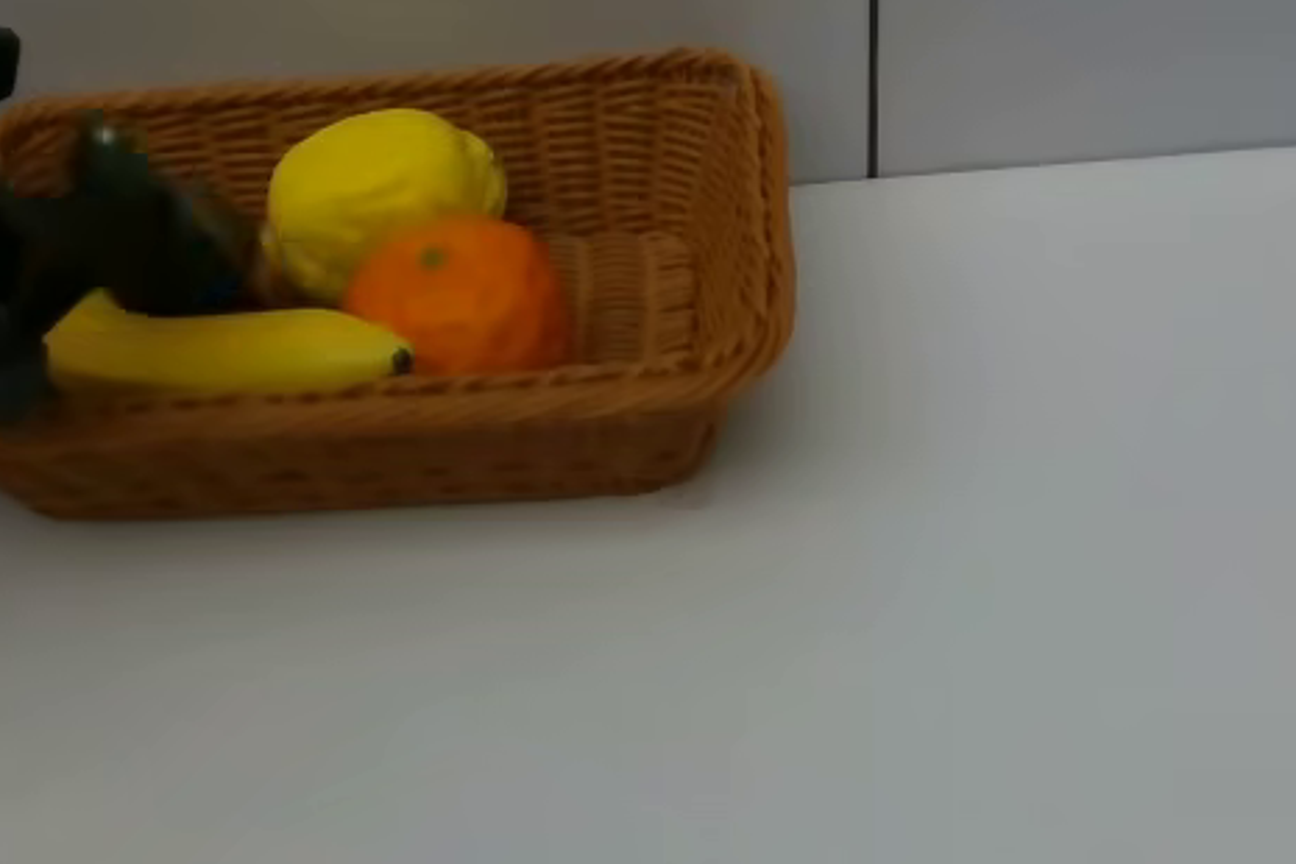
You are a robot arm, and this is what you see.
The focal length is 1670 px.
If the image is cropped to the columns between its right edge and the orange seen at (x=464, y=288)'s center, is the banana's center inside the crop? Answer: No.
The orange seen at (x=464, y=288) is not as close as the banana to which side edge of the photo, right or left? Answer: Left.
